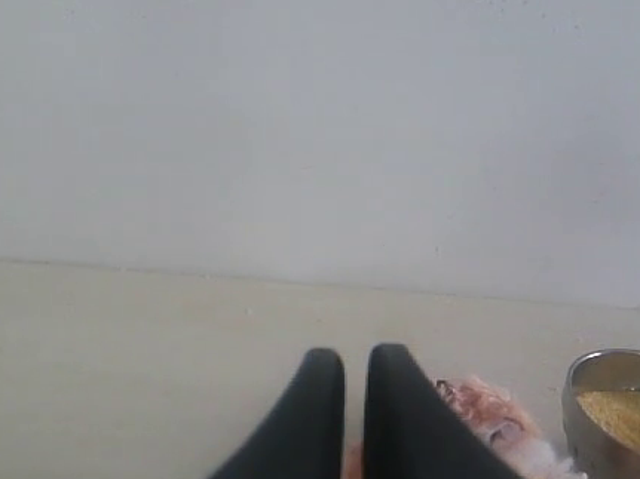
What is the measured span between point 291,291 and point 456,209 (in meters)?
0.173

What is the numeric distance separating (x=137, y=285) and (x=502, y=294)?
348 mm

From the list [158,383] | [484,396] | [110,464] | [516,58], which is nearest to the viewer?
[484,396]

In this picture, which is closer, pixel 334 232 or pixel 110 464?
pixel 110 464

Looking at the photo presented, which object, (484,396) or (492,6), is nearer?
(484,396)

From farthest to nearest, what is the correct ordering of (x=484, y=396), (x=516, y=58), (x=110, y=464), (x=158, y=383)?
(x=516, y=58) → (x=158, y=383) → (x=110, y=464) → (x=484, y=396)

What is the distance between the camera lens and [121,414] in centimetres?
49.2

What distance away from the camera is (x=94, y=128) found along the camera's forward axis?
64.9 cm

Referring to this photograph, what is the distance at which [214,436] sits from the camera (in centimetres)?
47.7

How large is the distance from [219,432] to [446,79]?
34.9cm

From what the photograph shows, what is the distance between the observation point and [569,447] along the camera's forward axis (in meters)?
0.450

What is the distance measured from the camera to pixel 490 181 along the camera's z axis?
2.191 ft

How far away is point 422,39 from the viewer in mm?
614

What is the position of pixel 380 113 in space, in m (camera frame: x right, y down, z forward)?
(0.054, -0.111, 0.641)

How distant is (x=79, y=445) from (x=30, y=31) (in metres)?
0.347

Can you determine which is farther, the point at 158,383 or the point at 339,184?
the point at 339,184

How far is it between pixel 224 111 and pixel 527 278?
33.1cm

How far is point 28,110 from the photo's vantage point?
644mm

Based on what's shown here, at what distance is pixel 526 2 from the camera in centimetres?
60.0

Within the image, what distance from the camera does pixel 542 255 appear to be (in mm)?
700

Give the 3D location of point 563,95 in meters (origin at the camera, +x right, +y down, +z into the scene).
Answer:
(0.214, -0.126, 0.633)

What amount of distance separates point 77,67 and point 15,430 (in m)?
0.309

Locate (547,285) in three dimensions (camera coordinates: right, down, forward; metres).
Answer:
(0.225, 0.046, 0.713)
